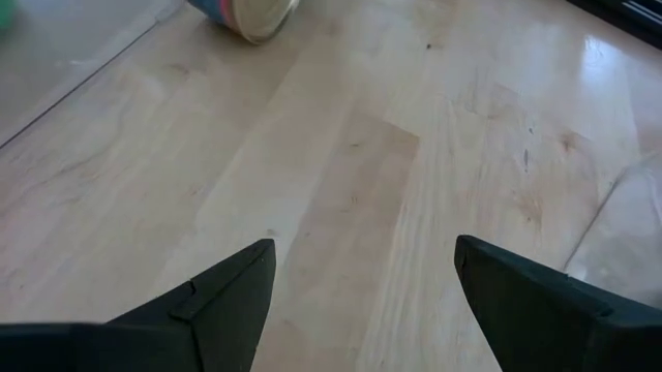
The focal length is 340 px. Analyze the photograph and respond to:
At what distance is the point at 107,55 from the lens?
182 millimetres

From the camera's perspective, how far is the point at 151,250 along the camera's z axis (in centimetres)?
14.6

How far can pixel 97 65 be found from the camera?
0.178m

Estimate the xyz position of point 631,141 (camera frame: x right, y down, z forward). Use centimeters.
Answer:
(25.2, -4.1, 28.0)

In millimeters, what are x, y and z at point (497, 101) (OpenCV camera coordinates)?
(125, -67, 255)

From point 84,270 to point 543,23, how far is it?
417mm

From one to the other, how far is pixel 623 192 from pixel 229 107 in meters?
0.287

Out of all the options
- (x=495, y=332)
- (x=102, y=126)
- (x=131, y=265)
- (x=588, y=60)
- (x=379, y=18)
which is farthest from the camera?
(x=588, y=60)

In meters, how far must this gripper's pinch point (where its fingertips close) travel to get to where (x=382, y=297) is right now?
0.066

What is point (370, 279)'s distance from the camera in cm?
16.7

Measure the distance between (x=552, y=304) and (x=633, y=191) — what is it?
26.6 centimetres

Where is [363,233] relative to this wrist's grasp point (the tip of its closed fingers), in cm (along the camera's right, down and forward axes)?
(0.6, 0.4, 6.8)

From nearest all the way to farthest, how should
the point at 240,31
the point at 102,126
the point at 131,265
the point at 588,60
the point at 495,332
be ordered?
1. the point at 495,332
2. the point at 131,265
3. the point at 102,126
4. the point at 240,31
5. the point at 588,60

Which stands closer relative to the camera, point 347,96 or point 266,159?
point 266,159

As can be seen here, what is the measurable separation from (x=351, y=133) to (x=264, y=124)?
0.170 ft

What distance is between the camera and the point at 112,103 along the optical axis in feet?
0.560

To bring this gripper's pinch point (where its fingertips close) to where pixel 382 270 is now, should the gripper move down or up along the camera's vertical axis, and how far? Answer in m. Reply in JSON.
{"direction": "down", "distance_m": 0.022}

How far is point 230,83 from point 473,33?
0.705ft

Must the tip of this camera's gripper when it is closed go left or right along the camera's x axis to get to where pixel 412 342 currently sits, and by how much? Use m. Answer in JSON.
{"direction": "right", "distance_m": 0.027}

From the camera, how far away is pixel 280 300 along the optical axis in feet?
0.497

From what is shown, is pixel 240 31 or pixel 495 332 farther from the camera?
pixel 240 31

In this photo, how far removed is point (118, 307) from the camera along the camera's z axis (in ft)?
0.439

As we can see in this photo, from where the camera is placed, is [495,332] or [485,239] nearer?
[495,332]

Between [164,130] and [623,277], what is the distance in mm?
289

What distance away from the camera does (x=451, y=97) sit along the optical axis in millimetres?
243

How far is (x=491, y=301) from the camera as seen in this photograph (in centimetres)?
8.5

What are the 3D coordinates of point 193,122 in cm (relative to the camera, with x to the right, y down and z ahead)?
(-7.5, -3.6, 17.8)
